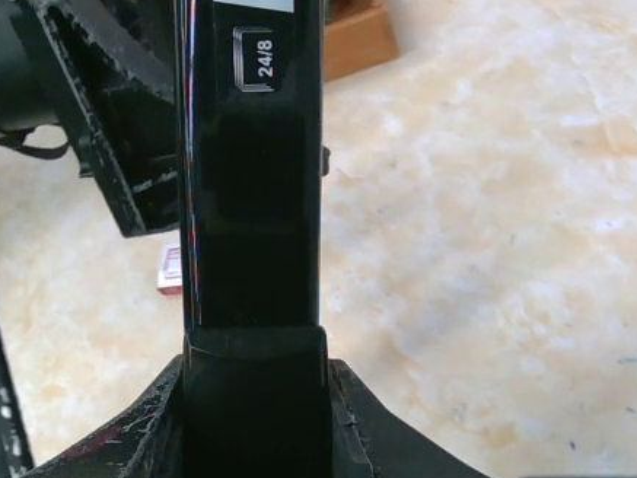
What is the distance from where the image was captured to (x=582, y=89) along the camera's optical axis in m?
0.452

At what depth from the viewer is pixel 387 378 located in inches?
15.20

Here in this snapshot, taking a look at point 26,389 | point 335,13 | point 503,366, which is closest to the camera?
point 503,366

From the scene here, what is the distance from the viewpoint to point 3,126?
0.254 meters

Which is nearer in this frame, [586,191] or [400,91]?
[586,191]

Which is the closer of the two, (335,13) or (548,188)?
(548,188)

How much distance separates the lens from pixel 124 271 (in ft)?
1.639

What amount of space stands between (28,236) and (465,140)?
38.6 cm

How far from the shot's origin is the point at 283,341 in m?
0.114

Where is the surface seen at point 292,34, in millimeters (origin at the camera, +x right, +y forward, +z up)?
(-5, 109, 34)

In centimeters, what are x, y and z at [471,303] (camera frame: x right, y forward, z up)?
(9.4, 39.4, -4.1)

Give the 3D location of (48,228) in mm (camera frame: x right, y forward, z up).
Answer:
(-243, 556, 10)

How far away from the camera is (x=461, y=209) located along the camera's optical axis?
43.2cm

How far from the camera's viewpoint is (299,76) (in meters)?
0.110

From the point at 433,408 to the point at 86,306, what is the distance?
287 millimetres

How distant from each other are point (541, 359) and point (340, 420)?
0.948ft

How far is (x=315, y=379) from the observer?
115 mm

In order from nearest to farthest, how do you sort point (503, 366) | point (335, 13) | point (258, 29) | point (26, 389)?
point (258, 29)
point (503, 366)
point (26, 389)
point (335, 13)

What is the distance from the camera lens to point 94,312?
48.7 centimetres

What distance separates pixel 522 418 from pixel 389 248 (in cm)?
14.1

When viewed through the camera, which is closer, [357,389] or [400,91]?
[357,389]

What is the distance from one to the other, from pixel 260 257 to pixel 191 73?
1.32 inches
